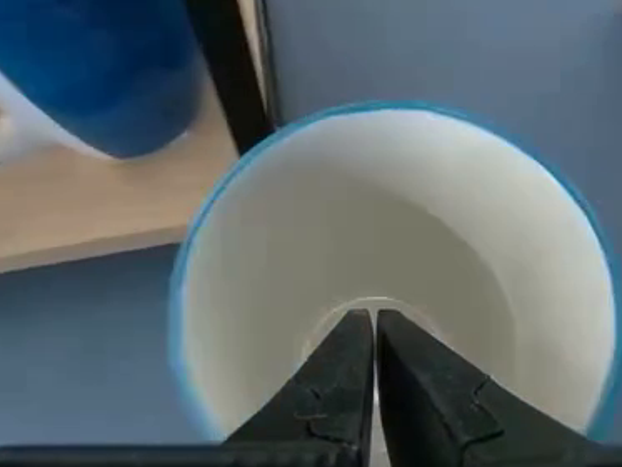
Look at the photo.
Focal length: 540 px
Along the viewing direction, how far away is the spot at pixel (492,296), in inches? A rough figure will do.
5 inches
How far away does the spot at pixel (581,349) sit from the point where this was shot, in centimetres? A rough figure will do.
11 centimetres
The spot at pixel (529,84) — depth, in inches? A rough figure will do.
9 inches
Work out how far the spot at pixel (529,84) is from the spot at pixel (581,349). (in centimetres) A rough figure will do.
16 centimetres
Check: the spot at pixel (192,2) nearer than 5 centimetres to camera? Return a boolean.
false
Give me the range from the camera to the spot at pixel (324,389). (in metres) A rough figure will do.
0.07 metres
